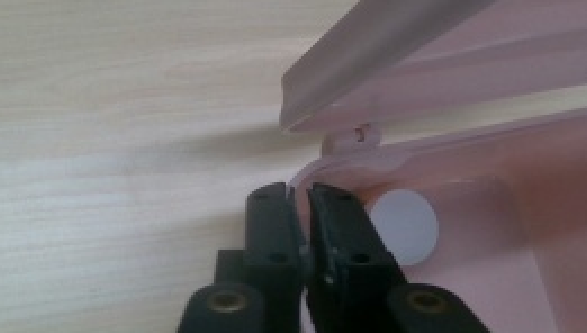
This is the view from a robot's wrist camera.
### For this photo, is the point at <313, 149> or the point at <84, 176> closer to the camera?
point at <84, 176>

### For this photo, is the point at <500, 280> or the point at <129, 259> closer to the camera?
point at <129, 259>

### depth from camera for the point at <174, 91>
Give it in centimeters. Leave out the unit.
29.8

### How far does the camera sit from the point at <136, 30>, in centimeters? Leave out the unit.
30.0

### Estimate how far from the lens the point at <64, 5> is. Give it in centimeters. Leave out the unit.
28.9

